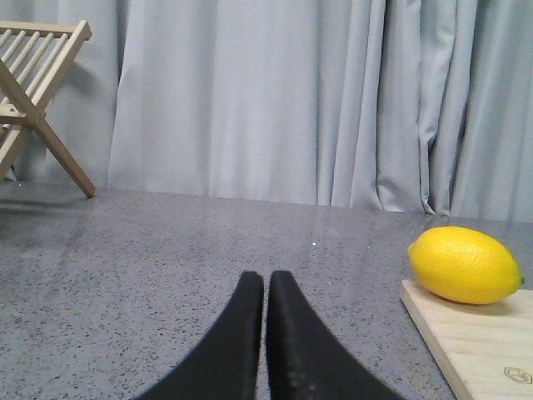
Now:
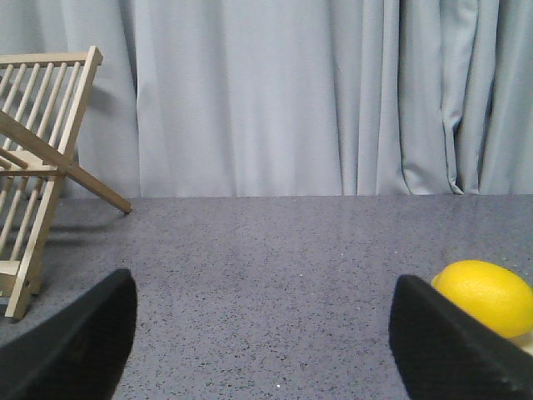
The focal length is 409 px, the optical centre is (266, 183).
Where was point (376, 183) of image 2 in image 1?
[351, 196]
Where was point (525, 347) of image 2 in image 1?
[503, 316]
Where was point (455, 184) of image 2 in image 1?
[427, 203]
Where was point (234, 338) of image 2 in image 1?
[193, 295]
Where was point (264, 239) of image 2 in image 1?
[234, 227]
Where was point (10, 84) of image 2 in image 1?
out of view
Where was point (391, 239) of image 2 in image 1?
[364, 238]
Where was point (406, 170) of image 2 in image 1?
[380, 186]
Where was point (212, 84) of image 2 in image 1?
[198, 77]
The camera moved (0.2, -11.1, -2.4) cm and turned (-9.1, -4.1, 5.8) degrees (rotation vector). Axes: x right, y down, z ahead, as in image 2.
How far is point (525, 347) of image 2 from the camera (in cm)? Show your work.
In image 1: (503, 316)
Lens distortion: small
Without the rotation = (503, 316) rotated by (9.1, 4.1, -5.8) degrees = (544, 226)
Shift in y = 226 − 347 = -121 px
Pixels from centre = 226 − 183 = 43 px
Depth = (focal length × move down − pixels from centre × move ahead) ÷ shift = (409 × (-11.1) − 43 × (-2.4)) ÷ (-121) = (-4539.9 − (-103.2)) ÷ (-121) = -4436.7 ÷ (-121) = 36.7 cm
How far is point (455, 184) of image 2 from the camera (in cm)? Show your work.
In image 1: (427, 203)
Lens distortion: small
Without the rotation = (427, 203) rotated by (9.1, 4.1, -5.8) degrees = (461, 119)
Shift in y = 119 − 184 = -65 px
Pixels from centre = 119 − 183 = -64 px
Depth = (focal length × move down − pixels from centre × move ahead) ÷ shift = (409 × (-11.1) − (-64) × (-2.4)) ÷ (-65) = (-4539.9 − 153.6) ÷ (-65) = -4693.5 ÷ (-65) = 72.2 cm
